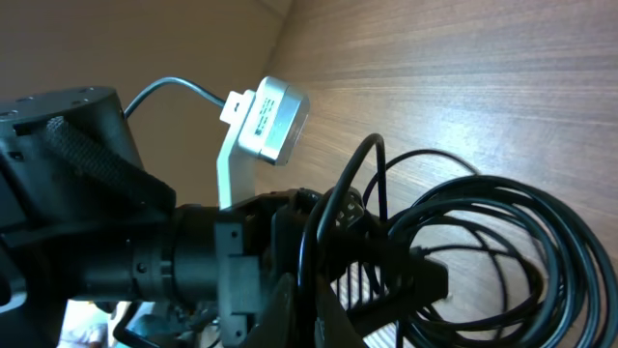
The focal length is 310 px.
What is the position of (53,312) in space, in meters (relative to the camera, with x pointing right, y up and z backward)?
(-0.130, -0.072, -0.160)

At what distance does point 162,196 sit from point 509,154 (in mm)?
304

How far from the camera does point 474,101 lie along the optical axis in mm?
340

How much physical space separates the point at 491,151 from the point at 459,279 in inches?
5.19

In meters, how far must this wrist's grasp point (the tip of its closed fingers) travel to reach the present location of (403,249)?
0.066

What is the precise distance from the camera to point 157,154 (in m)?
0.753

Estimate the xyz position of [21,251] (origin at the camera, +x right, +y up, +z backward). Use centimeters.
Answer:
(-13.6, -3.8, -14.9)

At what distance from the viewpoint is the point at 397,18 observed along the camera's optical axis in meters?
0.469

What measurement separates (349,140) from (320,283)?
0.415 meters

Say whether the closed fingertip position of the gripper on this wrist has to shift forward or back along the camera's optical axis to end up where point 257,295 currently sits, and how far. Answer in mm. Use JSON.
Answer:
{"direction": "forward", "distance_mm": 39}

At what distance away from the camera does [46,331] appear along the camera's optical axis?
15.5cm

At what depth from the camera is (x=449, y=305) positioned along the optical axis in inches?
12.05

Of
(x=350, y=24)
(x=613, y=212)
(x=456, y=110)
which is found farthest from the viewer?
(x=350, y=24)

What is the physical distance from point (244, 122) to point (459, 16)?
1.157 ft

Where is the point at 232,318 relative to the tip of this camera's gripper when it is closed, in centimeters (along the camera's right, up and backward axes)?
(-3.1, -2.8, -3.9)

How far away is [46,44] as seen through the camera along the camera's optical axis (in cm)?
61.3

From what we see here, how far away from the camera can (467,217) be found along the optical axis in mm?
314

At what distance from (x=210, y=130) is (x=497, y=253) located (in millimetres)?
683

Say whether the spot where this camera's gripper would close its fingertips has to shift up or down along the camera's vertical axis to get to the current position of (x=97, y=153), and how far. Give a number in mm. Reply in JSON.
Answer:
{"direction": "up", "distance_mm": 44}

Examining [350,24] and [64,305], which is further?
[350,24]

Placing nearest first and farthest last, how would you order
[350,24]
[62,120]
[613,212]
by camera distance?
[62,120] → [613,212] → [350,24]

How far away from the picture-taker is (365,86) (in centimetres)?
48.7

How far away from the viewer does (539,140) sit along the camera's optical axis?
282mm

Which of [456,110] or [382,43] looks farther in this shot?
[382,43]

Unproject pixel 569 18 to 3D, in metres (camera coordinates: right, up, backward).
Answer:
(0.244, 0.143, -0.287)

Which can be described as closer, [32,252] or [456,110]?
[32,252]

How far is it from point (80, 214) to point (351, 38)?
0.512m
